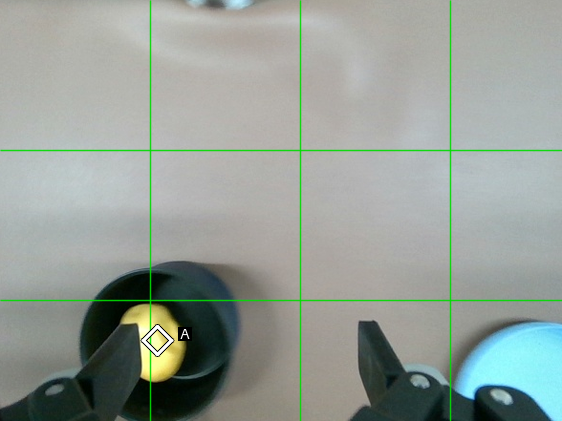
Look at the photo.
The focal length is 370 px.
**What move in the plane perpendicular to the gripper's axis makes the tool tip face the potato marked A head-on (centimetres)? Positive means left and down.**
[12.6, 14.7]

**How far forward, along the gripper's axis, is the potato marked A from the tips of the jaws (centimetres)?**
26.0

